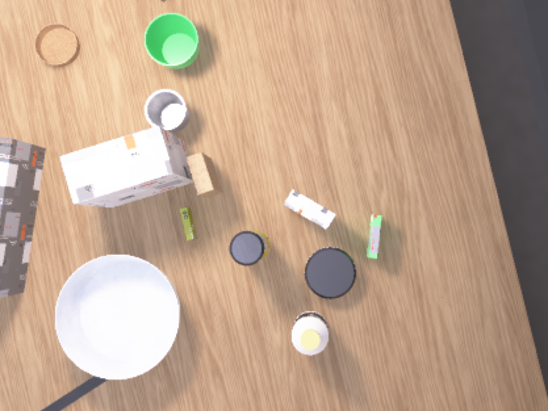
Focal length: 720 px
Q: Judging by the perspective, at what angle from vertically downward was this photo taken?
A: approximately 4°
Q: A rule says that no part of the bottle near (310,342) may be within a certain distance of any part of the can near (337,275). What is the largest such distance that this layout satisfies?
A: approximately 2.8 cm
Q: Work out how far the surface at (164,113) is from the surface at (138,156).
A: approximately 21.5 cm
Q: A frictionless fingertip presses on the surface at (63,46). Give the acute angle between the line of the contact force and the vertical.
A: approximately 0°
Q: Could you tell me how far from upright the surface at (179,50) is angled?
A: approximately 90°
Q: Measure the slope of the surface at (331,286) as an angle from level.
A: approximately 0°
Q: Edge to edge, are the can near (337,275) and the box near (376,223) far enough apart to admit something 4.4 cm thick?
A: no
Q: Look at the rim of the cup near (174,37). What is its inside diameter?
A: approximately 8.2 cm
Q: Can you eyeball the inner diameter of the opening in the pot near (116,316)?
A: approximately 19.2 cm
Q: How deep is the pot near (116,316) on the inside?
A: approximately 7.8 cm
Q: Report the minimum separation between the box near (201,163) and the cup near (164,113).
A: approximately 5.6 cm
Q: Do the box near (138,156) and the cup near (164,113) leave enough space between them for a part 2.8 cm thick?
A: no
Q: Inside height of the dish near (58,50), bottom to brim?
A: approximately 2.0 cm
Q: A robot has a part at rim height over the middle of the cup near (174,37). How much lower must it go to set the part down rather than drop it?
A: approximately 7.2 cm
